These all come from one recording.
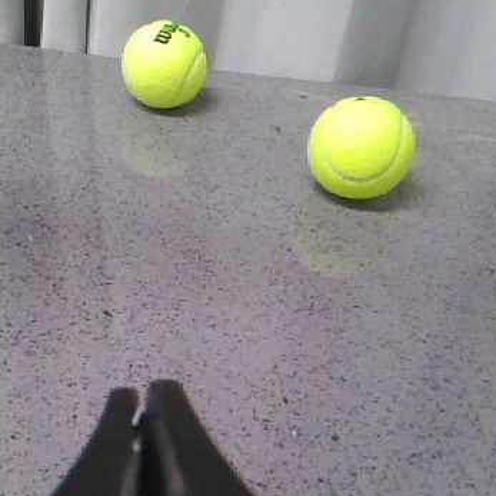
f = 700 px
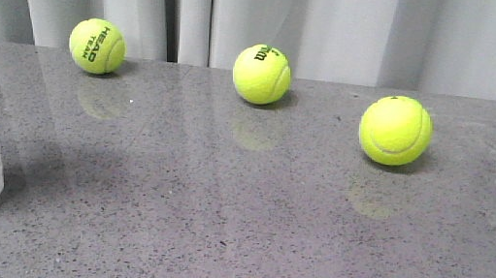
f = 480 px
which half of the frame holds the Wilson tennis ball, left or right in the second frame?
Right.
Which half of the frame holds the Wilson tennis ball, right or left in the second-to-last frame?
Right.
